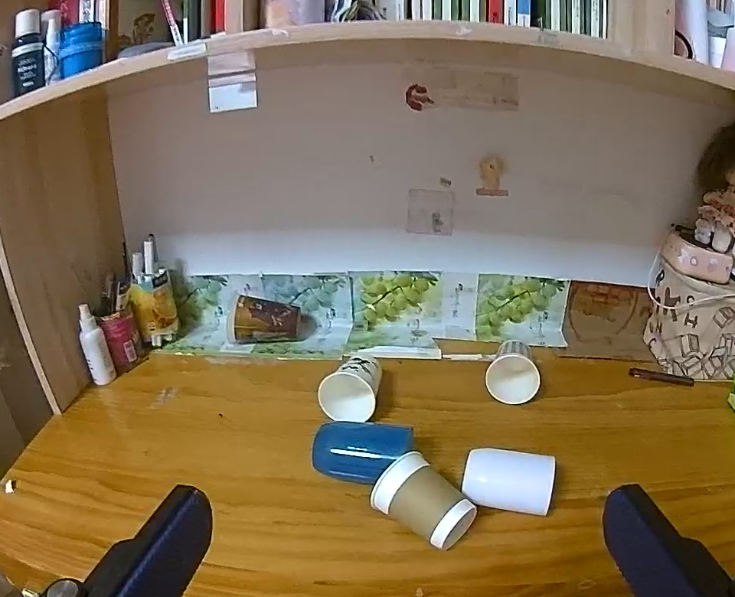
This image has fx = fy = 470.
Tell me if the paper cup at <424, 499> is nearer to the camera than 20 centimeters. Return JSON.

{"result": false}

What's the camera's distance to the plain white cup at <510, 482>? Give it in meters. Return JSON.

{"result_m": 0.416}

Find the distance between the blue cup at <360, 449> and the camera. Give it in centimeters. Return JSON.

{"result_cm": 46.3}

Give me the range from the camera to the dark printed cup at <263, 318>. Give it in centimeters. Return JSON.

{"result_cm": 74.2}

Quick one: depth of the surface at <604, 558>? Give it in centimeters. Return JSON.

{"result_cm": 36.3}

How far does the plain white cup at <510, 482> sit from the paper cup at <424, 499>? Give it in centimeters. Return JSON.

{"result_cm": 9.1}

